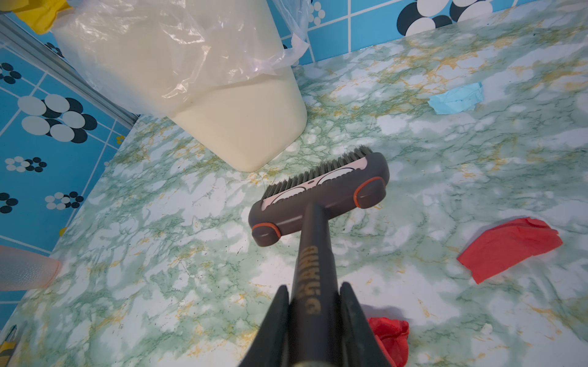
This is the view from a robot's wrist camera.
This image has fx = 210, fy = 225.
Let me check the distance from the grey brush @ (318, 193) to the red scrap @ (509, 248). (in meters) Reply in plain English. A straight line from the grey brush @ (318, 193) to the red scrap @ (509, 248) would be 0.211 m long.
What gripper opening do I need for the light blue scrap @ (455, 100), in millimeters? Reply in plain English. The span of the light blue scrap @ (455, 100) from edge to edge is 37 mm.
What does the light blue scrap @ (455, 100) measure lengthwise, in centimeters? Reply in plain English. Physically, the light blue scrap @ (455, 100) is about 7.4 cm in length.
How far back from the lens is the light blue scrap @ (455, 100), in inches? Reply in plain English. The camera sees the light blue scrap @ (455, 100) at a depth of 12.0 in.
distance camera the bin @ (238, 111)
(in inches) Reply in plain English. The range from the camera to the bin @ (238, 111) is 11.3 in.
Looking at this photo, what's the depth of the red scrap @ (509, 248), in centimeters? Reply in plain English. The red scrap @ (509, 248) is at a depth of 21.0 cm.
